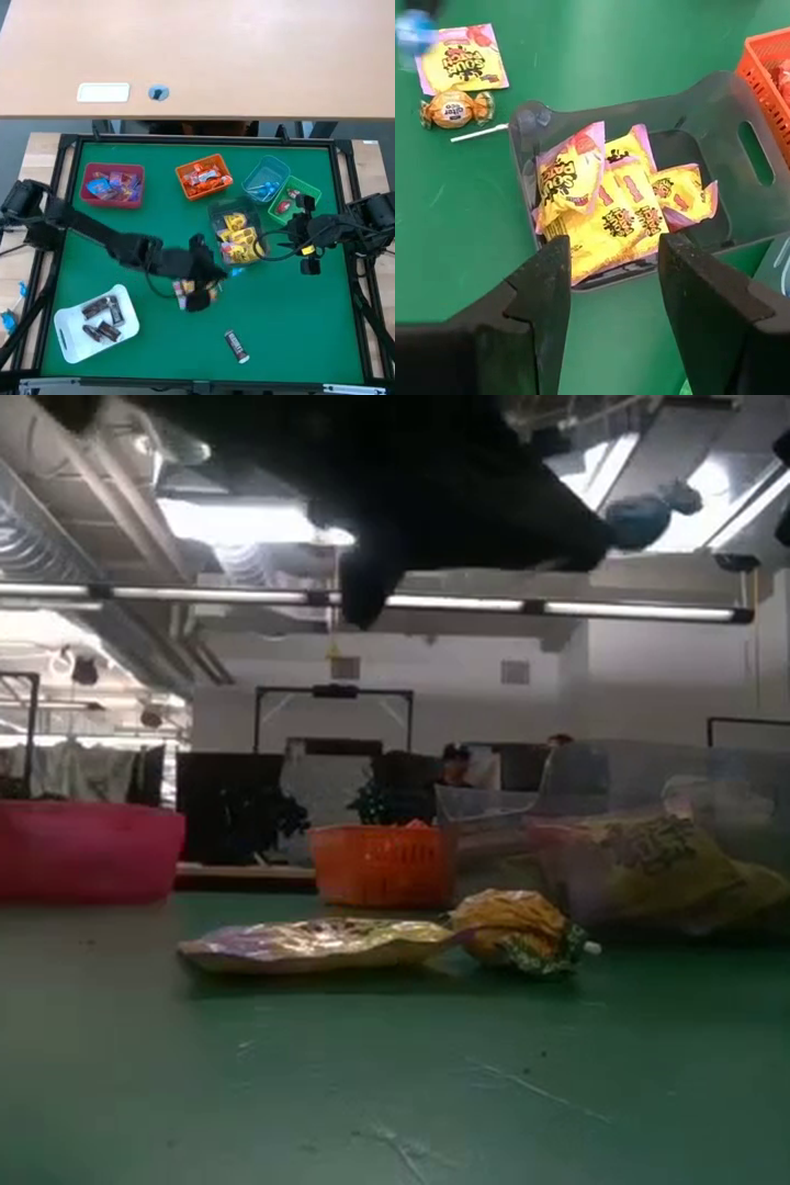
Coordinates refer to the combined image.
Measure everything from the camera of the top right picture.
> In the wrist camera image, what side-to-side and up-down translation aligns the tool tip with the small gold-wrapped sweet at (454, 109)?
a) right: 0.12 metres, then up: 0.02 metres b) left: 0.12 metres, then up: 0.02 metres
b
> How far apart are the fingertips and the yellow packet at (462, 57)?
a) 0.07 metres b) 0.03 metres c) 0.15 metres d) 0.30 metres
d
